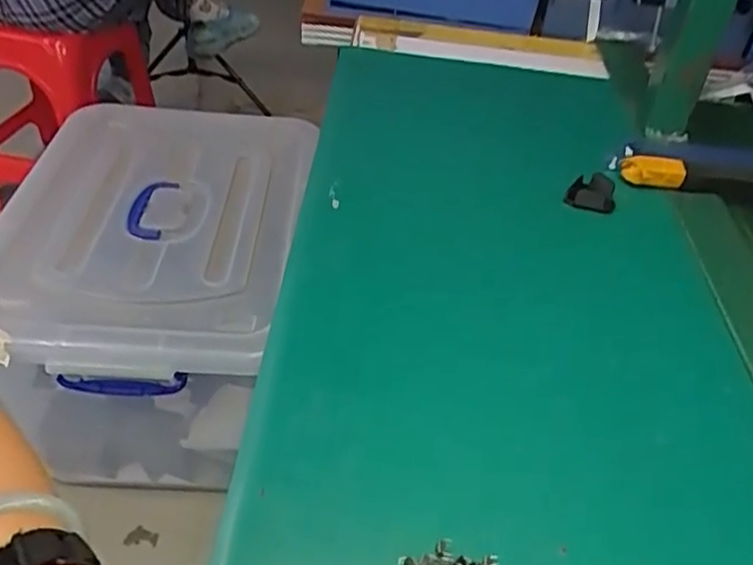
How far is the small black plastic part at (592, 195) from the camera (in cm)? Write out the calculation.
Endpoints: (563, 199), (613, 199)
True size ≈ 4.2 cm
Size in pixels = 613 - 563 = 50 px
Focal length ≈ 660 px
Distance = focal length · true size / size in pixels = 660 · 4.2 / 50 = 55.4 cm
